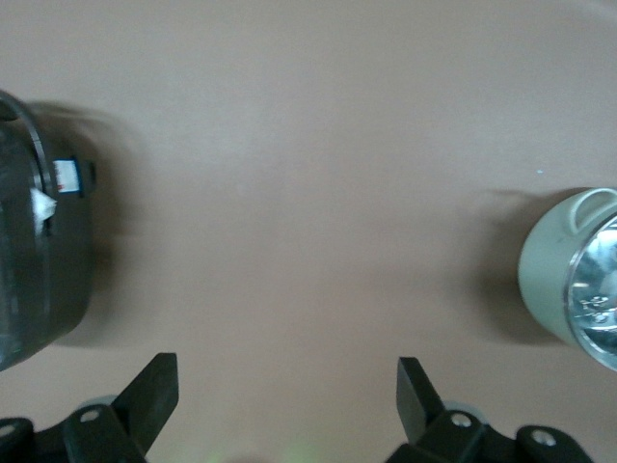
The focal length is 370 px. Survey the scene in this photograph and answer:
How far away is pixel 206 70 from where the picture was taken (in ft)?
1.895

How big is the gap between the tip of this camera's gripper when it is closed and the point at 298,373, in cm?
52.9

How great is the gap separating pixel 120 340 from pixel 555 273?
70.3 cm

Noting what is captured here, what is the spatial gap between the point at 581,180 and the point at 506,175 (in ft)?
0.387

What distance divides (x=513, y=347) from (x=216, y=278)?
521 millimetres

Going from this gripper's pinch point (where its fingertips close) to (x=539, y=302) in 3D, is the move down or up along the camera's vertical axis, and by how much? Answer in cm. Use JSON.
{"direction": "down", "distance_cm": 3.5}

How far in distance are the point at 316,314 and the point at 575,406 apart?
1.577 ft

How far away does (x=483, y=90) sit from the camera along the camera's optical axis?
22.26 inches

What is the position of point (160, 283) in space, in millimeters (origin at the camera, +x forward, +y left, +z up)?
(642, 260, -82)

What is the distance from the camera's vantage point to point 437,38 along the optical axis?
555mm

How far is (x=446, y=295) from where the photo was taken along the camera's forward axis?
24.56 inches

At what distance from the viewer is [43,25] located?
575 mm

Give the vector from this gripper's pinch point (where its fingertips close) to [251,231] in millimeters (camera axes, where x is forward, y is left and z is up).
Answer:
(454, 89, 68)

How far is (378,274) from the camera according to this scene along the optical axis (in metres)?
0.623

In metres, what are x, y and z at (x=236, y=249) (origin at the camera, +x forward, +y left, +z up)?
(0.625, 0.125, -0.023)

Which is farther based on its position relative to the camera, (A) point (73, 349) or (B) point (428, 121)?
(A) point (73, 349)

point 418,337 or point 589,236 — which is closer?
point 589,236

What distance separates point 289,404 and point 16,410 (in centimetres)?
51.5

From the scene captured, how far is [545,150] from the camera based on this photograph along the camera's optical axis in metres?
0.577

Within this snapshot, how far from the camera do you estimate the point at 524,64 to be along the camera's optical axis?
55.6 cm

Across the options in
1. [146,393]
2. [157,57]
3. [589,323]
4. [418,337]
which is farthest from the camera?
[418,337]

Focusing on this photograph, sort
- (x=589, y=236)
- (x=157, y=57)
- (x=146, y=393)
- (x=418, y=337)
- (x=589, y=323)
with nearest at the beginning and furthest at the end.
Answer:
(x=146, y=393)
(x=589, y=236)
(x=589, y=323)
(x=157, y=57)
(x=418, y=337)

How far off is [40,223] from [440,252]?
1.884 feet

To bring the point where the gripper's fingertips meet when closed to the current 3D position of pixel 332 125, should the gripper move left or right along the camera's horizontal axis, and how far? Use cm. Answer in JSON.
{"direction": "right", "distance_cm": 4.3}

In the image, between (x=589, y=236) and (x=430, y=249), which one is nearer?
(x=589, y=236)

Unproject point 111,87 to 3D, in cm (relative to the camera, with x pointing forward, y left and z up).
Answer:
(58.7, 31.7, 23.5)

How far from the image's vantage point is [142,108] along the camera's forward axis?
1.940ft
